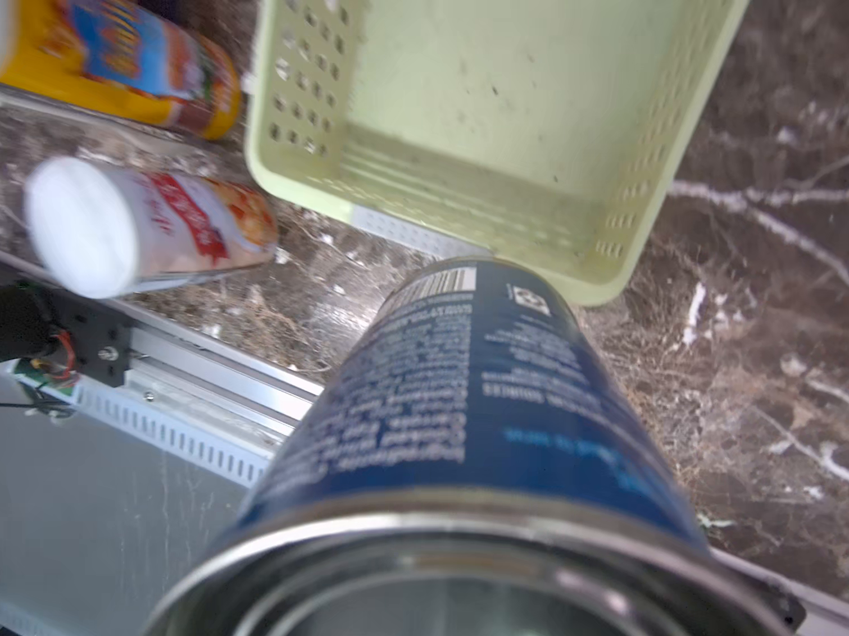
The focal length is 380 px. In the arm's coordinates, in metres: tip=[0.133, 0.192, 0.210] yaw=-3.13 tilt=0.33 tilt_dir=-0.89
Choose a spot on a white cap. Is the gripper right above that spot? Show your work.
White cap: pixel (80, 218)
Where the gripper would land: (510, 351)
Error right in the image ~ -0.211 m
Error up in the image ~ 0.084 m
Image right, in the arm's axes = (cos(yaw), sin(yaw)) = (cos(-3.13), sin(-3.13)) = (-1.000, -0.012)
Image up, in the arm's axes = (-sin(yaw), cos(yaw)) = (0.012, -1.000)
Move = error right * image right + error up * image up = -0.211 * (-1.000, -0.012) + 0.084 * (0.012, -1.000) = (0.212, -0.081) m
Target = tip + move = (0.133, 0.192) + (0.212, -0.081) = (0.345, 0.111) m
Distance to move = sqrt(0.212**2 + (-0.081)**2) = 0.227 m
Lined up (within 0.02 m)? 0.227 >= 0.02, so no
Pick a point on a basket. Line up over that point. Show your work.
Basket: pixel (496, 122)
Where the gripper would land: (510, 351)
Error right in the image ~ -0.014 m
Error up in the image ~ 0.149 m
Image right, in the arm's axes = (cos(yaw), sin(yaw)) = (cos(-3.13), sin(-3.13)) = (-1.000, -0.012)
Image up, in the arm's axes = (-sin(yaw), cos(yaw)) = (0.012, -1.000)
Move = error right * image right + error up * image up = -0.014 * (-1.000, -0.012) + 0.149 * (0.012, -1.000) = (0.016, -0.149) m
Target = tip + move = (0.133, 0.192) + (0.016, -0.149) = (0.149, 0.043) m
Distance to move = sqrt(0.016**2 + (-0.149)**2) = 0.150 m
Lined up to begin with (within 0.02 m)? 0.150 >= 0.02, so no
